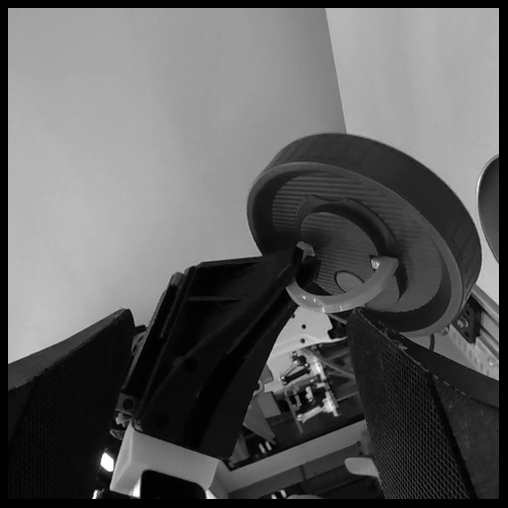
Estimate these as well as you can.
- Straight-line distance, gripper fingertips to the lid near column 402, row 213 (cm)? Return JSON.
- {"result_cm": 7.3}
